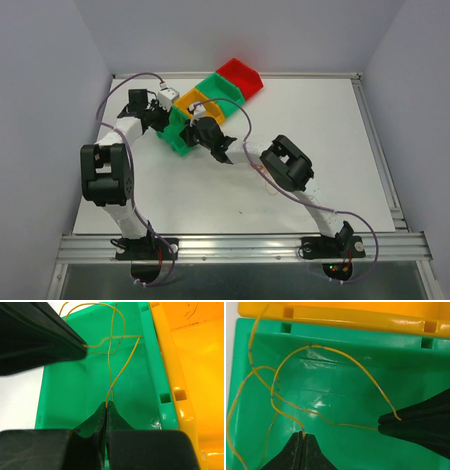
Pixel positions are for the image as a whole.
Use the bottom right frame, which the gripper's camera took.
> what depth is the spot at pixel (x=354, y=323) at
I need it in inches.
The camera is 6.0 in from the spot at pixel (x=354, y=323).
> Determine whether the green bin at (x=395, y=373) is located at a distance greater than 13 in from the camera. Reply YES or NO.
NO.
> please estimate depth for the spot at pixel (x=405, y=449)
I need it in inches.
Somewhere near 8.7 in.
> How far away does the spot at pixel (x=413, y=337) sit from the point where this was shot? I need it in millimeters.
Its depth is about 152 mm.
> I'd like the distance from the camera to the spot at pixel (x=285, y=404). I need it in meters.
I'd estimate 0.225 m.
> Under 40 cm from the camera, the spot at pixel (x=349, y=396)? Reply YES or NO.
YES.
